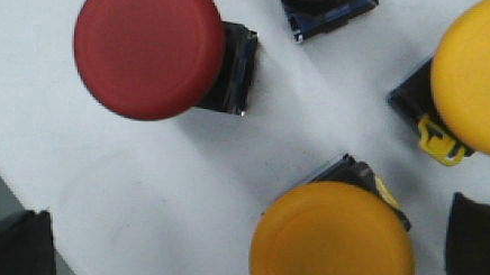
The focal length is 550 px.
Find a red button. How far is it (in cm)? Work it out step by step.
Pixel: (150, 37)
Edge pixels: (74, 43), (224, 43)
Size in pixels = 224 - 74 = 150 px
Physical size ~ 3.7 cm
Depth = focal length * physical size / size in pixels = 550 * 3.7 / 150 = 13.6 cm
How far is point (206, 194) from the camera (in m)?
0.205
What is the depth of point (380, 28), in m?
0.198
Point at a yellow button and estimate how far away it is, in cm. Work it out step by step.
Pixel: (332, 254)
Edge pixels: (251, 263), (413, 263)
Size in pixels = 413 - 251 = 162 px
Physical size ~ 3.7 cm
Depth = focal length * physical size / size in pixels = 550 * 3.7 / 162 = 12.6 cm
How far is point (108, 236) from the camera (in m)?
0.209
